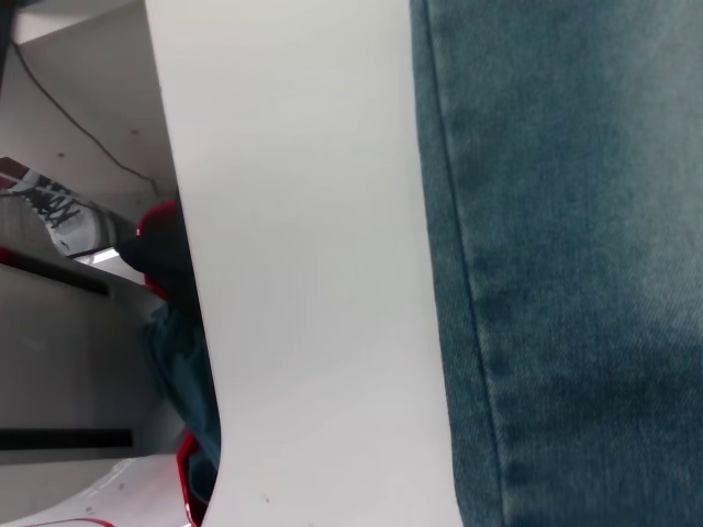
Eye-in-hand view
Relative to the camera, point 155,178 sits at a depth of 84.7cm.
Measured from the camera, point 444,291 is 22.6cm away.
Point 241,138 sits 26.4cm from the camera.
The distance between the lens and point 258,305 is 24.6cm.
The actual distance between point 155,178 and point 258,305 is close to 65.2cm.
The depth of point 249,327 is 24.5cm.
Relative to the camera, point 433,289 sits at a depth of 22.8cm.
